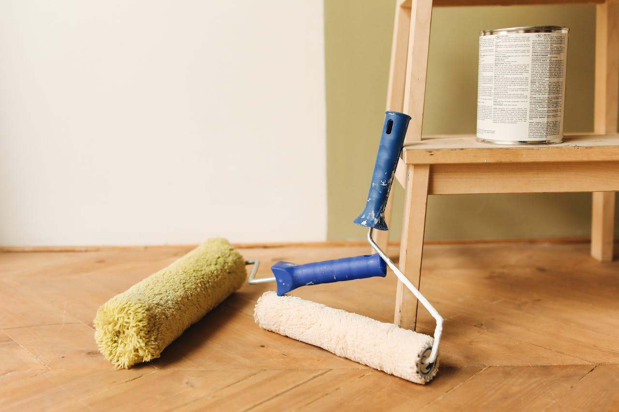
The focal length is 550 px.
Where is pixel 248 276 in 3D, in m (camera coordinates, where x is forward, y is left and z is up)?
(1.09, 0.12, -0.14)

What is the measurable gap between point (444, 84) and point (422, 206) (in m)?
0.53

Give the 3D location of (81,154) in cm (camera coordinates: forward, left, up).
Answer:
(125, 52, 12)

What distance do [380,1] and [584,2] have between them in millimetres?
396

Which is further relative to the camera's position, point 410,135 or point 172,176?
point 172,176

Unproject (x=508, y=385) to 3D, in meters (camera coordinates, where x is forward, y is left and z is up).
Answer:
(0.68, -0.24, -0.22)

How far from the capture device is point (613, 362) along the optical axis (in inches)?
28.6

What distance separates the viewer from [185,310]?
80 cm

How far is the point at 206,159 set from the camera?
4.10 ft

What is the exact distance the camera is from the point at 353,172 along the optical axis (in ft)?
4.10

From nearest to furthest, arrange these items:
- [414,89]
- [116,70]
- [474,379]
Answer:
1. [474,379]
2. [414,89]
3. [116,70]

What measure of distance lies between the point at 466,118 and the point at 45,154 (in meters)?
0.95

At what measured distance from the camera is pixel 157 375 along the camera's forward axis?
2.34ft

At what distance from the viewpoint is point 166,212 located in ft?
4.19

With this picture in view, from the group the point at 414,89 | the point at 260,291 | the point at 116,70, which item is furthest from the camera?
the point at 116,70

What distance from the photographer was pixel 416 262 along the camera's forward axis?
0.79 m

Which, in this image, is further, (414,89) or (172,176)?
(172,176)

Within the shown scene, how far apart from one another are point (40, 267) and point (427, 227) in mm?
853

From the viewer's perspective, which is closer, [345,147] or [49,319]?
[49,319]

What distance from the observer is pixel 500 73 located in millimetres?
782

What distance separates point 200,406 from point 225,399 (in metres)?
0.03

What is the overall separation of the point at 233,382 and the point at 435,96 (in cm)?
79

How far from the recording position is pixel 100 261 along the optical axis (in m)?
1.20
